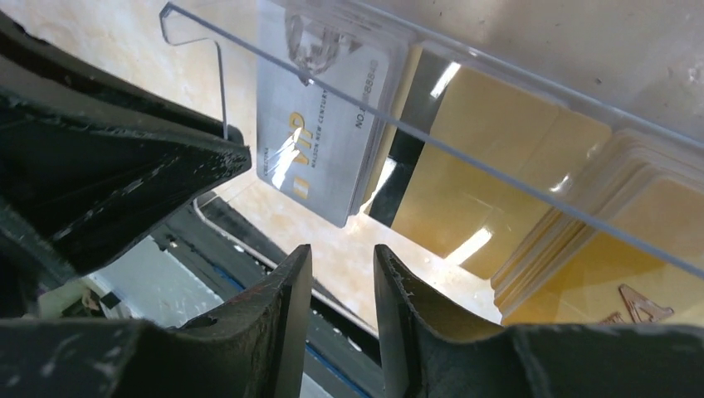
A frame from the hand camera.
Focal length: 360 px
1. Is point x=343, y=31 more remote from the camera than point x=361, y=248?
Nope.
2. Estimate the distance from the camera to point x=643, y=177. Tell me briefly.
Approximately 3.8 inches.
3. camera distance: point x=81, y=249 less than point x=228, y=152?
Yep.
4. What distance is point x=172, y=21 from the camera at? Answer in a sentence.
I'd estimate 7.7 inches.
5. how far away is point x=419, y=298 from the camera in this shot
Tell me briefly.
Roughly 3.5 inches from the viewpoint.
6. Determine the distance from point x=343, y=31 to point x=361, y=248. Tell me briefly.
Just about 5.2 inches.
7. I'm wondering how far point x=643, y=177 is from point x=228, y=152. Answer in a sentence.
I get 5.6 inches.
